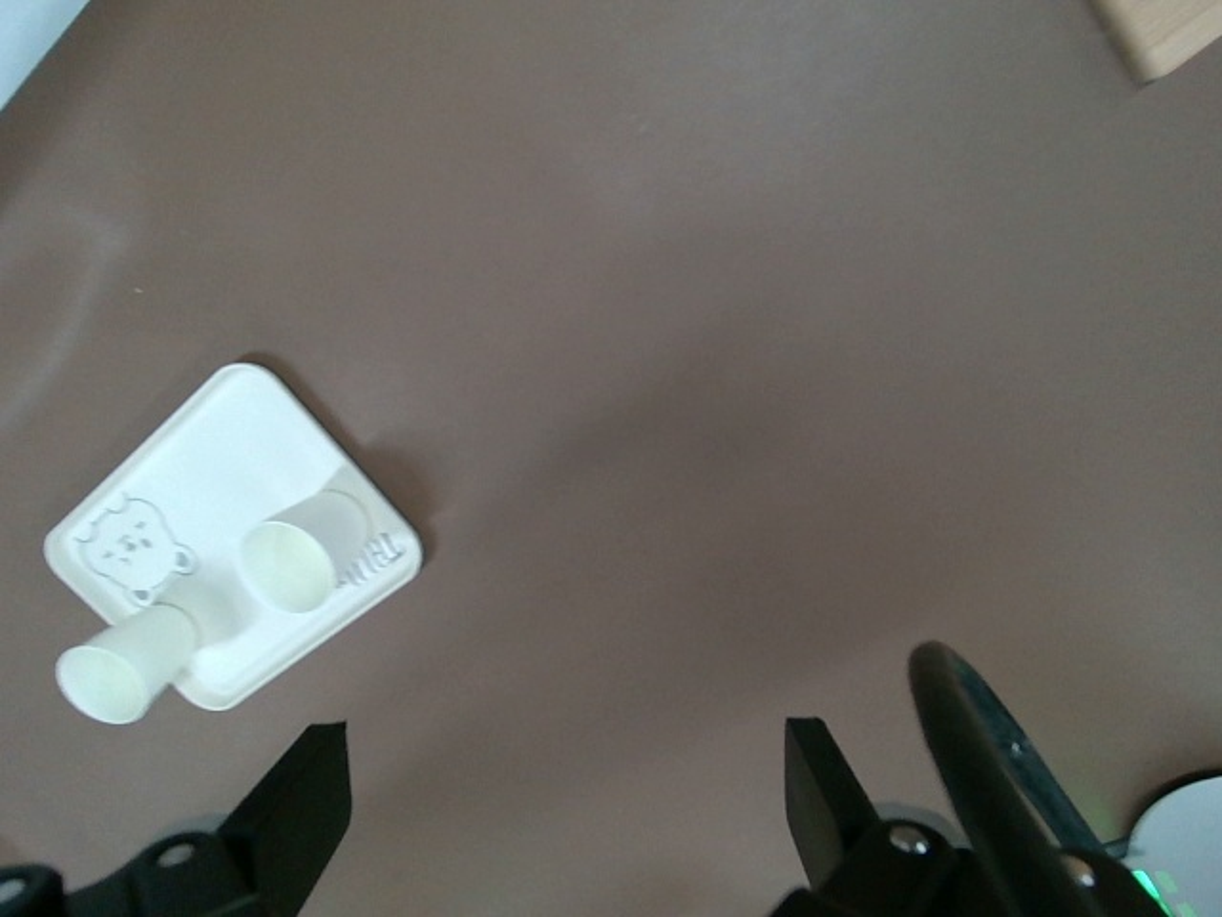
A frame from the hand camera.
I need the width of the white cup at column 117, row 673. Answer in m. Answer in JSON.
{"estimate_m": 0.07}
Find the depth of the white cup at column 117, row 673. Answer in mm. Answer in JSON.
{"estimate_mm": 588}
